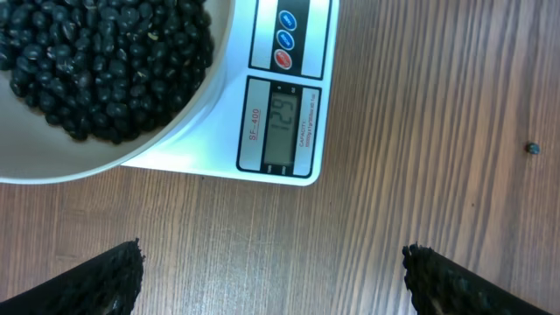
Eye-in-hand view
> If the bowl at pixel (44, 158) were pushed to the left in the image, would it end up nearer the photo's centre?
no
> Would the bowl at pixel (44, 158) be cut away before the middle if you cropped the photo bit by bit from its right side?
no
